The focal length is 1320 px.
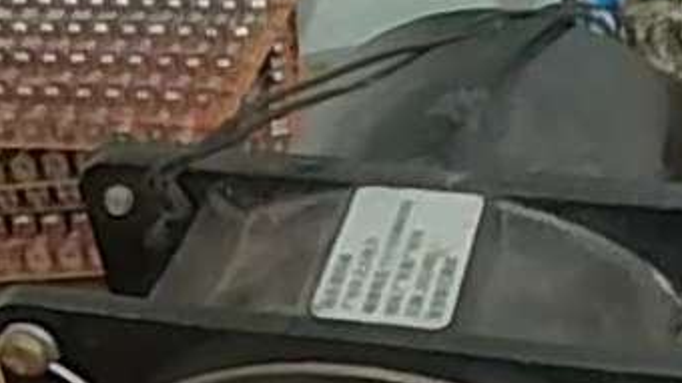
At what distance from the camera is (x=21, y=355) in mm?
197

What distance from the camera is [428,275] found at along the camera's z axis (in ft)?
0.626

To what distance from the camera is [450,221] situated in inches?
7.76

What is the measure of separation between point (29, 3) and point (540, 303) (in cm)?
33.4

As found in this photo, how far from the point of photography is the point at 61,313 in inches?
7.66

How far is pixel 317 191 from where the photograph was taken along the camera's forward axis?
21.2 cm

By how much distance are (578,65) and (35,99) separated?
21.9cm

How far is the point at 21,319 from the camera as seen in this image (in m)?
0.196

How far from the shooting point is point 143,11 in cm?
47.6

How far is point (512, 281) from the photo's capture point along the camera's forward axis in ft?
0.636

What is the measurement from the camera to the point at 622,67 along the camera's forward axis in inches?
10.54

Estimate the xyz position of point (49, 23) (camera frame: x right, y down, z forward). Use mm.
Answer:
(-102, -59, 468)

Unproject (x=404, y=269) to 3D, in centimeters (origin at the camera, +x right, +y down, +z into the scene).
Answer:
(0.9, 1.1, 19.2)

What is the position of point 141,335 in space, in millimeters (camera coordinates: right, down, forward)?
(-29, 21, 192)
